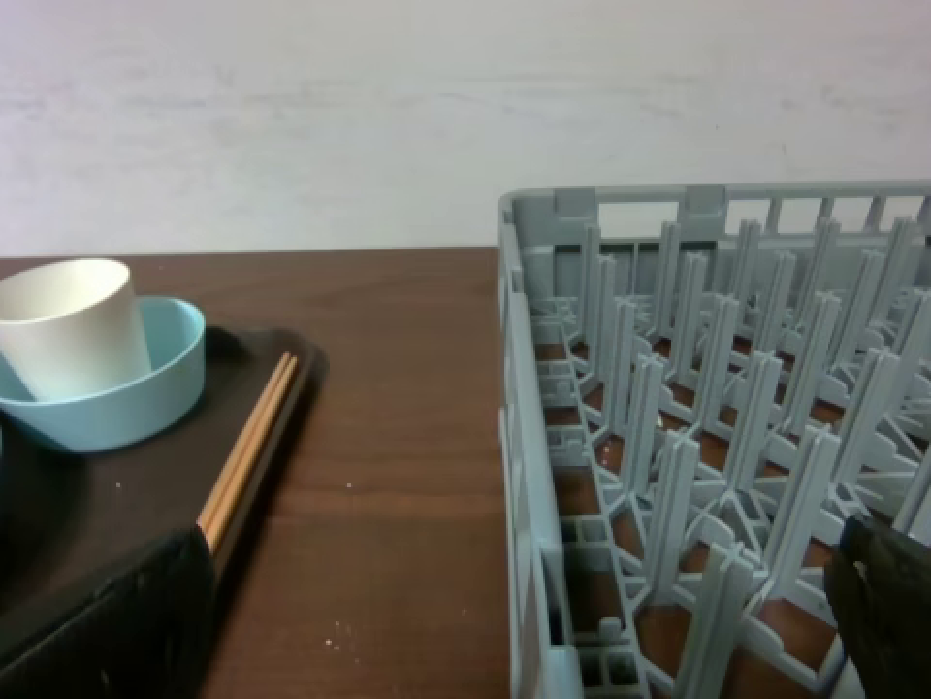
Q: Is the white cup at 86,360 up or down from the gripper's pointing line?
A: Down
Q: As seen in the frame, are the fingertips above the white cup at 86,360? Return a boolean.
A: False
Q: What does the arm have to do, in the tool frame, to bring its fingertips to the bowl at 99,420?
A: 227 mm left; 108 mm down; 222 mm forward
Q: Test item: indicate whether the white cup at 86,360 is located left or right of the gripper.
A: left
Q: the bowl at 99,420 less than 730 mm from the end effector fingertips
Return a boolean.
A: True
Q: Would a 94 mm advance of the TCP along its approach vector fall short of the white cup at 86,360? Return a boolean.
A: True
